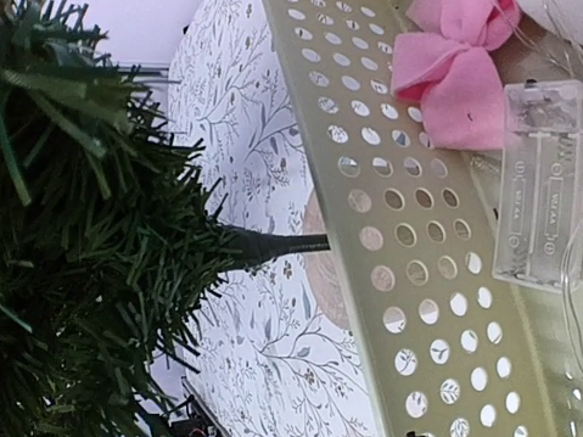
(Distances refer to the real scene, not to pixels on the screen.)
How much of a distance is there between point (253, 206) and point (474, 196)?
28.6 centimetres

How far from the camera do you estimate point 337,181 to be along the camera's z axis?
0.150 meters

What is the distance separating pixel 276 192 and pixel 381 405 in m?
0.278

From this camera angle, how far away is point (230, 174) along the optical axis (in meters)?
0.499

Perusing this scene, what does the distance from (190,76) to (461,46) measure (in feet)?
1.991

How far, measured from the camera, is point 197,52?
2.099 feet

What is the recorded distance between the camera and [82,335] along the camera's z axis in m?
0.108

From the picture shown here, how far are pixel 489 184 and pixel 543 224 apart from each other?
45 mm

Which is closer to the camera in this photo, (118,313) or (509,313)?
(118,313)

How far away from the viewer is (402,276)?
141 millimetres

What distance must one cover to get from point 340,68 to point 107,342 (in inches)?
5.70

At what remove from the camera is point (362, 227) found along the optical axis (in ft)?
0.474

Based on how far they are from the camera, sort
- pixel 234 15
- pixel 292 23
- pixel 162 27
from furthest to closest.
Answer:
1. pixel 162 27
2. pixel 234 15
3. pixel 292 23

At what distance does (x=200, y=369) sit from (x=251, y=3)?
0.608 m

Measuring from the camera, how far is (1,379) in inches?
3.86

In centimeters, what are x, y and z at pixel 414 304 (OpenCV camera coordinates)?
(4.3, 3.0, 13.8)

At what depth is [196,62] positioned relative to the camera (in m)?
0.644

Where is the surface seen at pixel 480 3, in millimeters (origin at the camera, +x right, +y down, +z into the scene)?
(77, -90, 144)

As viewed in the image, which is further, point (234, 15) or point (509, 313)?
point (234, 15)

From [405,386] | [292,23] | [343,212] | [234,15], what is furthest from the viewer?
[234,15]

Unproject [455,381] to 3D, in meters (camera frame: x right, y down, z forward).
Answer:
(0.058, 0.057, 0.130)

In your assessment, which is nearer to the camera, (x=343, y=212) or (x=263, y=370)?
(x=343, y=212)

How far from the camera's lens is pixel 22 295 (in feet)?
0.326
